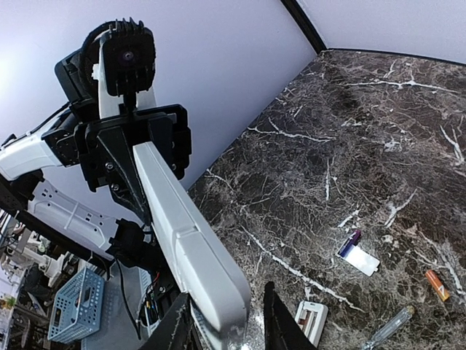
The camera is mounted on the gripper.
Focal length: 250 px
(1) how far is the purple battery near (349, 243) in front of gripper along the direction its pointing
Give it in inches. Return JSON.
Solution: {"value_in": 7}
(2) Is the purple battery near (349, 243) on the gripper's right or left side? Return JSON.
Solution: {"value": "right"}
